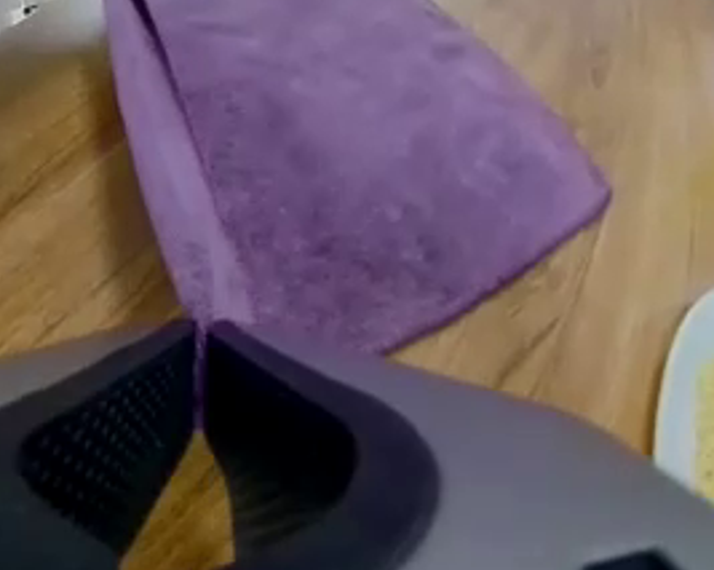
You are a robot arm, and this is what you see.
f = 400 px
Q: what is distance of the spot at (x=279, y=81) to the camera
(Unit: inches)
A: Roughly 7.8 inches from the viewpoint.
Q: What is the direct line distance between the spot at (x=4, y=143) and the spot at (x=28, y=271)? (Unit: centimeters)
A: It's about 8.1 centimeters.
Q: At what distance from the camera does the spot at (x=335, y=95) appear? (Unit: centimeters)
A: Close to 20.5 centimeters.
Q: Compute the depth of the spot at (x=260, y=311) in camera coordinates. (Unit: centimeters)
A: Roughly 16.0 centimeters from the viewpoint.
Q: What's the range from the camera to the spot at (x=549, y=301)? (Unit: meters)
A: The camera is 0.195 meters from the spot at (x=549, y=301).
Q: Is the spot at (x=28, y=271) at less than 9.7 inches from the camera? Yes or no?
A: yes
